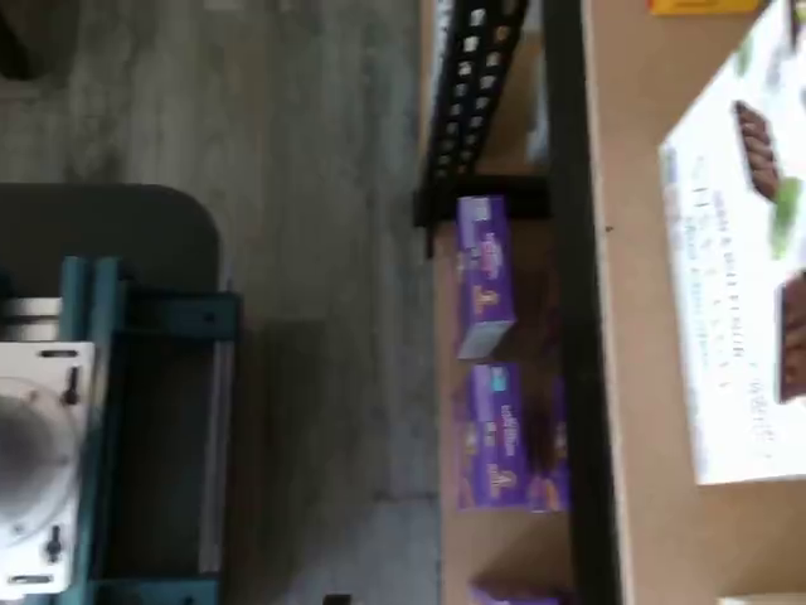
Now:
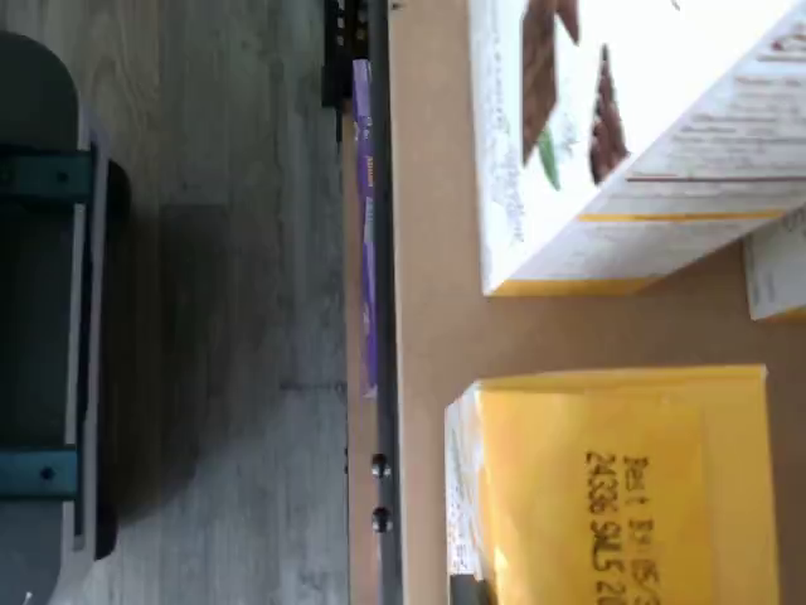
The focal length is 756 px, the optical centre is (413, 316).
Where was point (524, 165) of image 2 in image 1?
[781, 402]
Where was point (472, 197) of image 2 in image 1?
[684, 395]
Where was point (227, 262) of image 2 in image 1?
[323, 375]
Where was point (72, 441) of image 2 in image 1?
[207, 568]
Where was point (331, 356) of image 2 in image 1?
[422, 466]
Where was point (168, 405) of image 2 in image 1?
[266, 515]
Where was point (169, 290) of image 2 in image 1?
[269, 402]
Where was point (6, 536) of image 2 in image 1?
out of view
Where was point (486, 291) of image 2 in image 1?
[702, 482]
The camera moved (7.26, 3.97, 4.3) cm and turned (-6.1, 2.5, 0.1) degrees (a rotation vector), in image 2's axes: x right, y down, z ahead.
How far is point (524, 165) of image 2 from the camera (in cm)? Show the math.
Match in image 1: (781, 402)
Lens distortion: small
Without the rotation = (781, 402) rotated by (6.1, -2.5, -0.1) degrees = (739, 320)
Parallax in x = 739 - 524 = 215 px
Pixels from centre = 739 - 413 = 326 px
Depth = (focal length × move right - pixels from centre × move ahead) / parallax = (756 × 7.26 - 326 × 4.3) / 215 = (5488.56 - 1401.8) / 215 = 4086.76 / 215 = 19.0 cm
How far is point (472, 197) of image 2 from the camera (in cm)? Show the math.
Match in image 1: (684, 395)
Lens distortion: small
Without the rotation = (684, 395) rotated by (6.1, -2.5, -0.1) degrees = (646, 313)
Parallax in x = 646 - 472 = 174 px
Pixels from centre = 646 - 413 = 233 px
Depth = (focal length × move right - pixels from centre × move ahead) / parallax = (756 × 7.26 - 233 × 4.3) / 174 = (5488.56 - 1001.9) / 174 = 4486.66 / 174 = 25.8 cm
